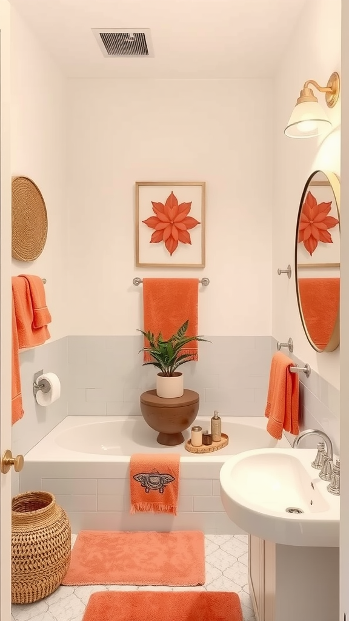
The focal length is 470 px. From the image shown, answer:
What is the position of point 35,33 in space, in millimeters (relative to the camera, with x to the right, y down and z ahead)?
(-777, -1546, 2633)

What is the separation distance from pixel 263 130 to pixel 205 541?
2.61 meters

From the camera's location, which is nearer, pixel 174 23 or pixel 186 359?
pixel 174 23

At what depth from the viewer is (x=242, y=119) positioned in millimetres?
3225

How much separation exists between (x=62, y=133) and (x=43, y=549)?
98.8 inches

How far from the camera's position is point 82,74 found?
3164 millimetres

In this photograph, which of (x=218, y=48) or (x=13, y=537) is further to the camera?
(x=218, y=48)

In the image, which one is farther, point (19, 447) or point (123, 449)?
point (123, 449)

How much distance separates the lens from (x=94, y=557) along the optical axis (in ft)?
7.75

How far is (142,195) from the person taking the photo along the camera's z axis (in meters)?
3.25

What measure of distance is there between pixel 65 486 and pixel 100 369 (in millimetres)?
928

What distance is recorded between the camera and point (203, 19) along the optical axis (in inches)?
97.0

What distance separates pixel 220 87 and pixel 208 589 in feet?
9.81

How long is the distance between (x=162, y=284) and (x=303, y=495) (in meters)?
1.87

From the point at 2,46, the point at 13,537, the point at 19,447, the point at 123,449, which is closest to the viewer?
the point at 2,46

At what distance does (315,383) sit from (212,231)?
1.46 meters

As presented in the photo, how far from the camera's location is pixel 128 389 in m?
3.33

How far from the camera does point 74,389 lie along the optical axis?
334 cm

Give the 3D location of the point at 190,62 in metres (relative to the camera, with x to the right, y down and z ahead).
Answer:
(0.10, -1.56, 2.96)

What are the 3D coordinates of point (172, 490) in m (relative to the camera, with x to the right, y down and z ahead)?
(-0.01, 0.97, 2.54)

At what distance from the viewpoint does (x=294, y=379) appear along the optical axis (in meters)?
2.46

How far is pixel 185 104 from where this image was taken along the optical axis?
322cm

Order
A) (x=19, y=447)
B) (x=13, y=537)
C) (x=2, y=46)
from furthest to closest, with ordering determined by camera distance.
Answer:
(x=19, y=447) → (x=13, y=537) → (x=2, y=46)
